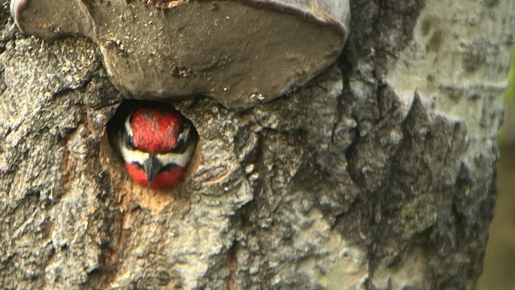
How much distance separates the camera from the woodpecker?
49.9 centimeters
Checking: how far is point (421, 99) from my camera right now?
49.0 centimeters
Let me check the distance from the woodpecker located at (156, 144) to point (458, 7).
13.3 centimeters
